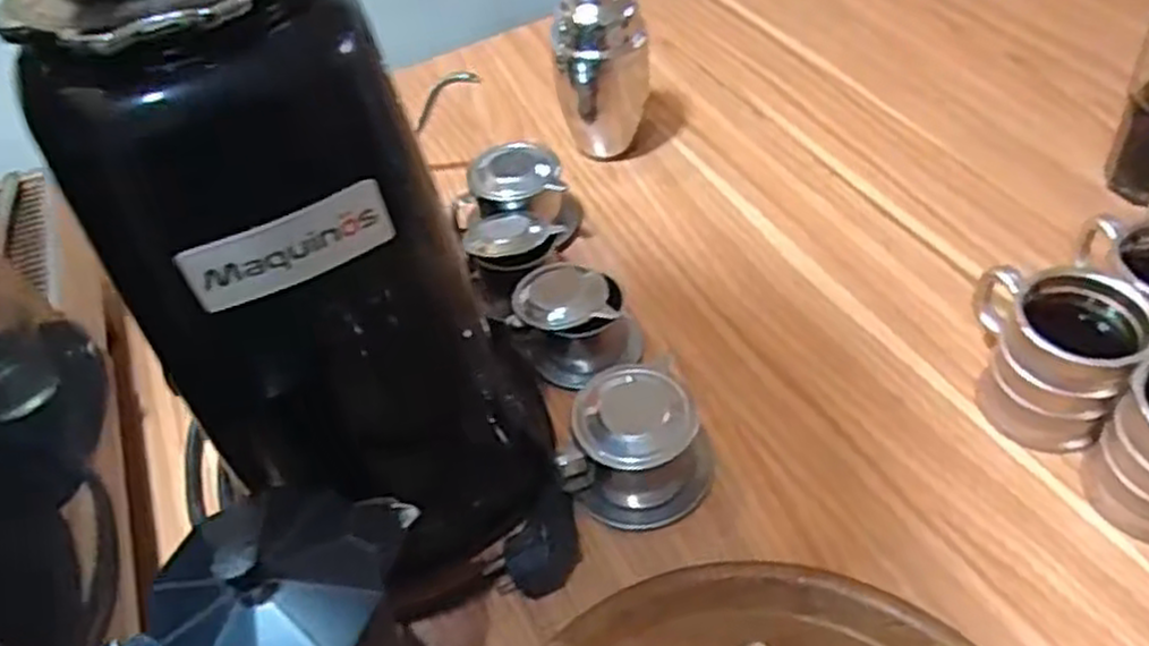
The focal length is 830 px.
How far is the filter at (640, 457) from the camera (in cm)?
49.6
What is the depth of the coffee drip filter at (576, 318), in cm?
58.2
